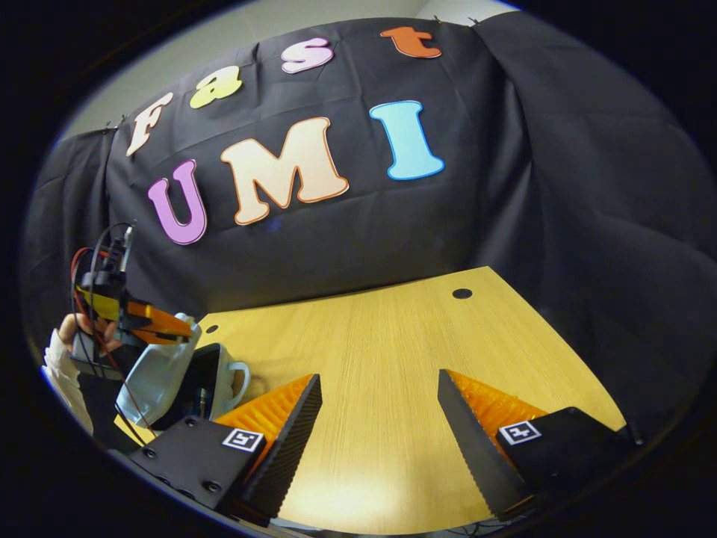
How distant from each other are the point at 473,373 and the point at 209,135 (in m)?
1.093

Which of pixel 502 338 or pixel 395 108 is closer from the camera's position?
pixel 502 338

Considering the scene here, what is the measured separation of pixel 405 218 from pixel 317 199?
27.3 cm

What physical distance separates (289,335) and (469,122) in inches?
36.94

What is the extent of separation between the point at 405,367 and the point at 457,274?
43.9cm

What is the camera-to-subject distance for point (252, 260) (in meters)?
0.744

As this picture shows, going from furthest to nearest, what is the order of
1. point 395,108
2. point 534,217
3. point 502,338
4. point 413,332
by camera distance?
point 534,217 → point 395,108 → point 413,332 → point 502,338

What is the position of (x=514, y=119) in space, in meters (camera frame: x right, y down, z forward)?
(0.548, -0.635, 0.567)

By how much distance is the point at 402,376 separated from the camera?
0.397m

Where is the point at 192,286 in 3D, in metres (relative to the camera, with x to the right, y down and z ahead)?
(-0.659, 0.071, 0.779)

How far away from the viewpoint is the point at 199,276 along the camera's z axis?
0.761 metres

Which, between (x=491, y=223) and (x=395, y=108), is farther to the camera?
(x=491, y=223)

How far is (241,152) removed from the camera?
634mm

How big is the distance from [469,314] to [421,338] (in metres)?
0.140

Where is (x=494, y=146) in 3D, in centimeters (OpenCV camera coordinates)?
(45.1, -48.1, 61.9)

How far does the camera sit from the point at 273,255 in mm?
739

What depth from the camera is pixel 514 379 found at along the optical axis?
0.295 metres

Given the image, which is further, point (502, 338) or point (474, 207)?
point (474, 207)

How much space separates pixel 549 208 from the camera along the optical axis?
612 millimetres

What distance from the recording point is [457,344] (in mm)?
435

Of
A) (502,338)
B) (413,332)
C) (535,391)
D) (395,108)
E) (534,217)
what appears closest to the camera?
(535,391)

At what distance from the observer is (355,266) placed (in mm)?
752

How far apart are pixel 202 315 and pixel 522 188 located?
1.371 metres
